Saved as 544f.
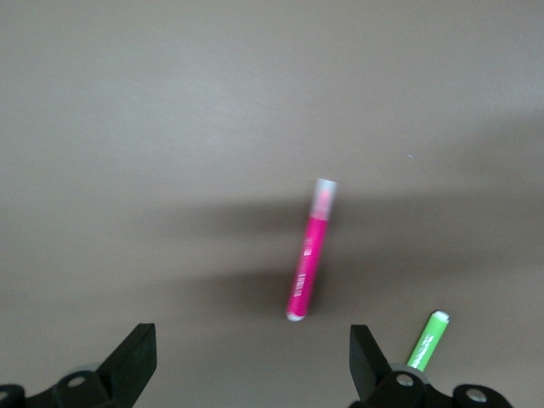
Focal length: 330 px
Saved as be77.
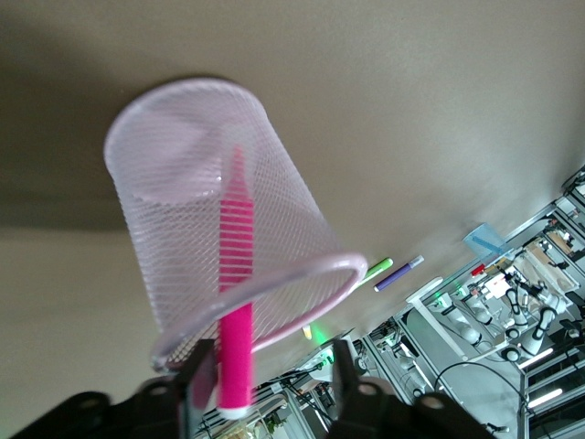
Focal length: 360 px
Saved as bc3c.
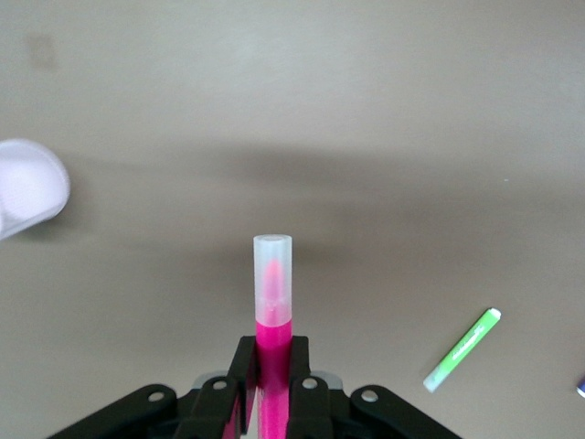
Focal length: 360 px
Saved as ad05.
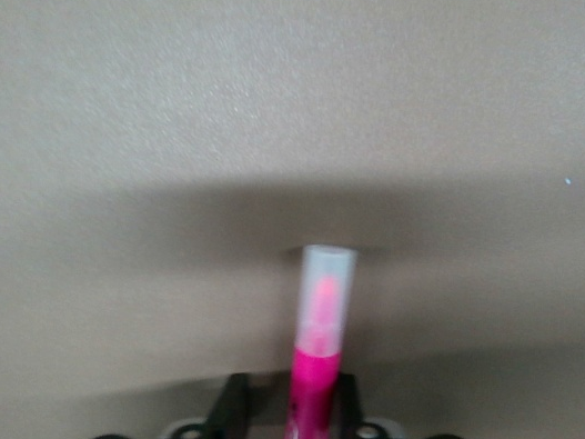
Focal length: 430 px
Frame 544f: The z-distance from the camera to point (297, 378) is 12.9 inches.
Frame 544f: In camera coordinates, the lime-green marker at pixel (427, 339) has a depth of 12.7 inches.
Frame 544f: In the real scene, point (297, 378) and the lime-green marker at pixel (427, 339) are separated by 5.3 inches, point to point.
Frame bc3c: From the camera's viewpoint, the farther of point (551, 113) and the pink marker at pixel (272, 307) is point (551, 113).
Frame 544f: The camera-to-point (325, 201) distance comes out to 11.8 inches.
